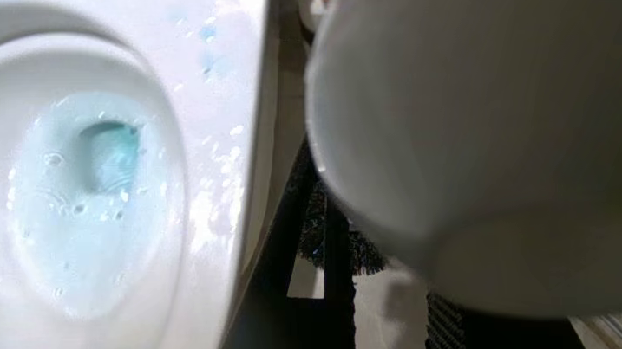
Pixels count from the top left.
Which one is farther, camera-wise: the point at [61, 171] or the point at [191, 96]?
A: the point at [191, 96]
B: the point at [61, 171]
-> B
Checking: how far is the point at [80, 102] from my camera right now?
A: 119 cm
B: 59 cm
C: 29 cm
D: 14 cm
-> B
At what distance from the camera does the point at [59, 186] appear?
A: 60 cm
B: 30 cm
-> A
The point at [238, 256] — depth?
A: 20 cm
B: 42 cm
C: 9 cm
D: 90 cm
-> B
